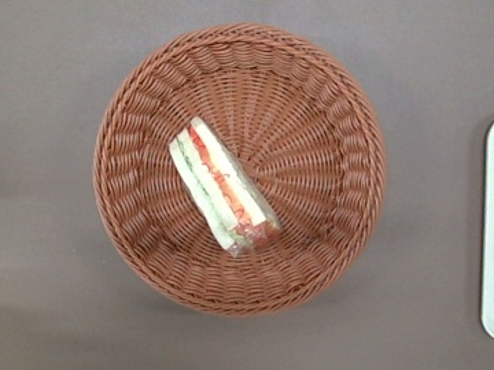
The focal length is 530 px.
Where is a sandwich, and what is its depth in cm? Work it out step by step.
Position in the image: (240, 217)
Edges: (197, 204), (243, 170)
Size in the image = √((243 − 197)² + (204 − 170)²) = 57 px
Physical size ≈ 5.5 cm
Distance from the camera = focal length × physical size / size in the image = 530 × 5.5 / 57 = 51.1 cm
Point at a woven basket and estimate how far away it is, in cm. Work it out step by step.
Position in the image: (283, 104)
Edges: (93, 169), (384, 169)
Size in the image = 384 − 93 = 291 px
Physical size ≈ 29.1 cm
Distance from the camera = focal length × physical size / size in the image = 530 × 29.1 / 291 = 53.0 cm
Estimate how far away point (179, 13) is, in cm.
55.3
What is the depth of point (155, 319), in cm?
62.9
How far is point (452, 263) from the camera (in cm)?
60.6
